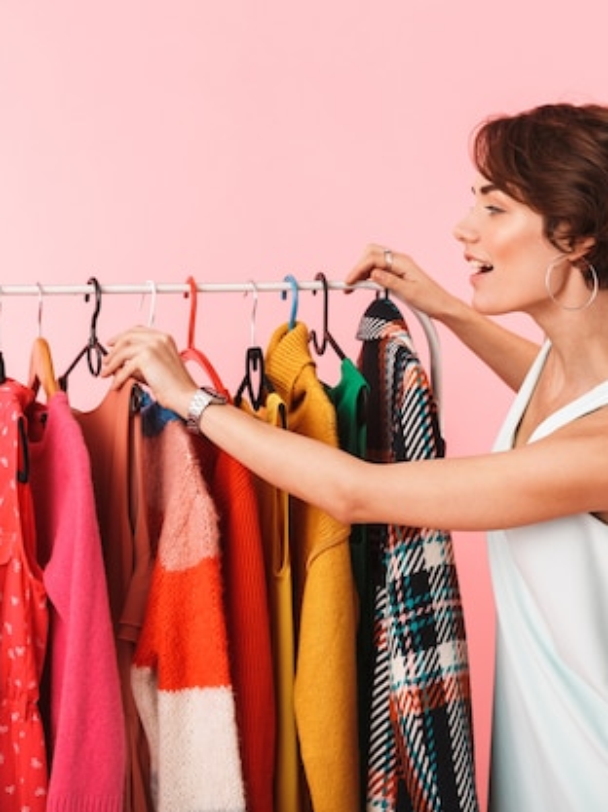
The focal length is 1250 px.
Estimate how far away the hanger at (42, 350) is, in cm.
187.2
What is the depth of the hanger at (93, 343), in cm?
187.3
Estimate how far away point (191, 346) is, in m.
1.906
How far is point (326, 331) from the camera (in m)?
1.968
